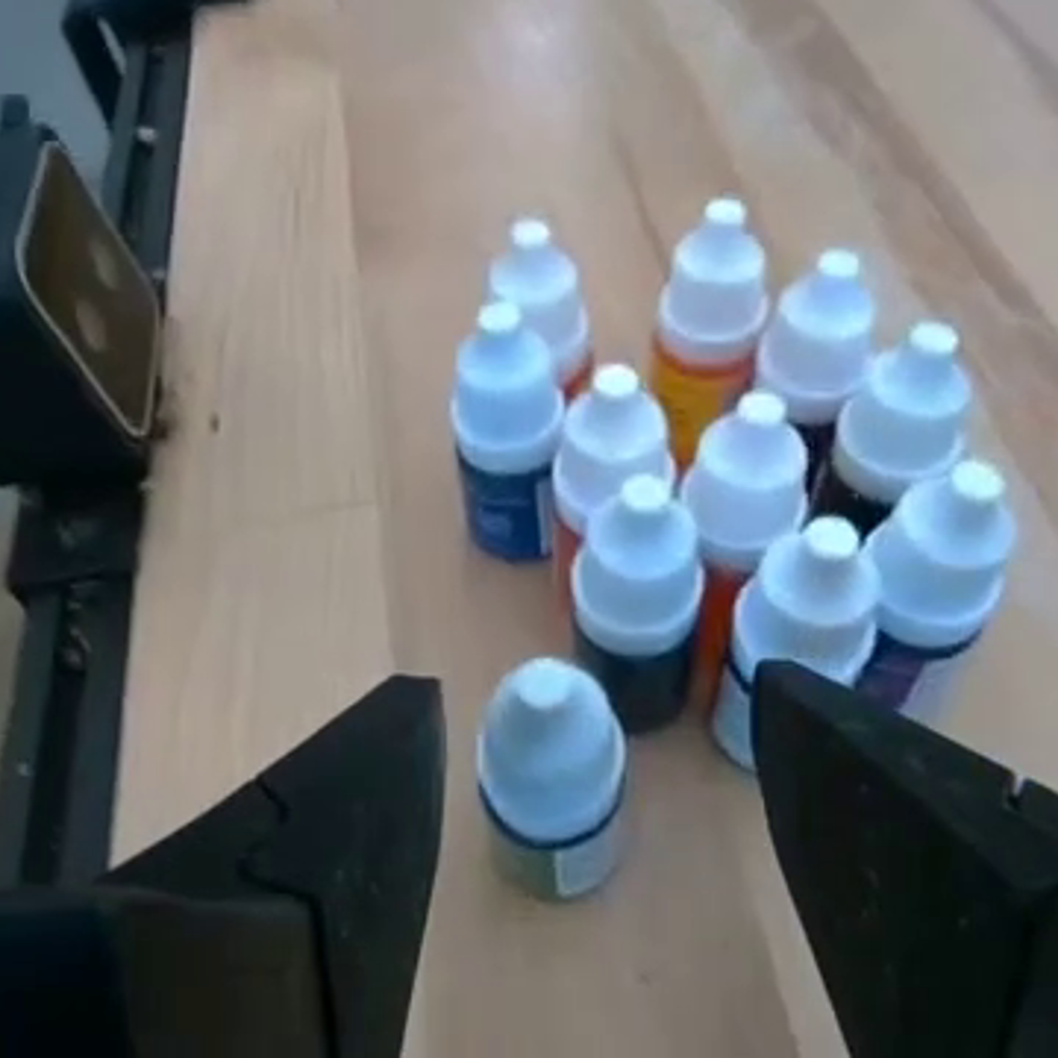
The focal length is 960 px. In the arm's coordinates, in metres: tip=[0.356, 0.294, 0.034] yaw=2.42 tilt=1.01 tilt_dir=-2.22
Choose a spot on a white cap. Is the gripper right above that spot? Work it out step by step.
White cap: at (548, 724)
Going straight down, the gripper lands at: (601, 698)
Error right in the picture ~ -0.005 m
Error up in the picture ~ -0.005 m
Picture right, in the arm's axes = (cos(yaw), sin(yaw)) = (cos(2.42), sin(2.42)) = (-0.751, 0.661)
Picture up, in the arm's axes = (-sin(yaw), cos(yaw)) = (-0.661, -0.751)
Move = error right * picture right + error up * picture up = -0.005 * (-0.751, 0.661) + (-0.005) * (-0.661, -0.751) = (0.007, 0.000) m
New position = tip + move = (0.356, 0.294) + (0.007, 0.000) = (0.363, 0.294) m
Length of the move = sqrt(0.007**2 + 0.000**2) = 0.007 m
Lined up (within 0.02 m)? 0.007 < 0.02, so yes
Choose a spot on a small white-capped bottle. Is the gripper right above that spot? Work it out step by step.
Small white-capped bottle: at (809, 598)
Going straight down, the gripper lands at: (601, 698)
Error right in the picture ~ 0.026 m
Error up in the picture ~ 0.012 m
Picture right, in the arm's axes = (cos(yaw), sin(yaw)) = (cos(2.42), sin(2.42)) = (-0.751, 0.661)
Picture up, in the arm's axes = (-sin(yaw), cos(yaw)) = (-0.661, -0.751)
Move = error right * picture right + error up * picture up = 0.026 * (-0.751, 0.661) + 0.012 * (-0.661, -0.751) = (-0.027, 0.008) m
New position = tip + move = (0.356, 0.294) + (-0.027, 0.008) = (0.329, 0.302) m
Length of the move = sqrt((-0.027)**2 + 0.008**2) = 0.028 m
Lined up (within 0.02 m)? 0.028 >= 0.02, so no
